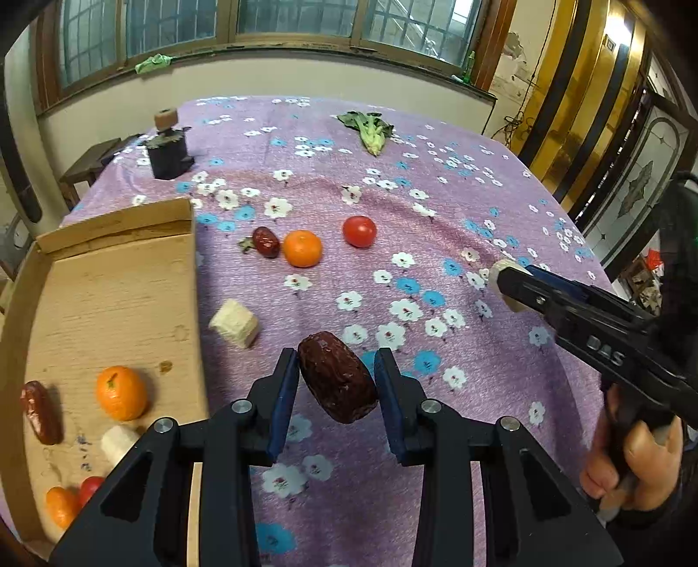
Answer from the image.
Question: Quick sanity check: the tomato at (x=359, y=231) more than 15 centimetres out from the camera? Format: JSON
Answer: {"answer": true}

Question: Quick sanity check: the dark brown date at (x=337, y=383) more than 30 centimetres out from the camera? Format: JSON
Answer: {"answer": false}

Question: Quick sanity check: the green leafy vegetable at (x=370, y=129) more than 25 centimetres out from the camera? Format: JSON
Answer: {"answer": true}

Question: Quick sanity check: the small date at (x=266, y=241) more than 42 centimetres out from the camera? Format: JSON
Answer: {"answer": false}

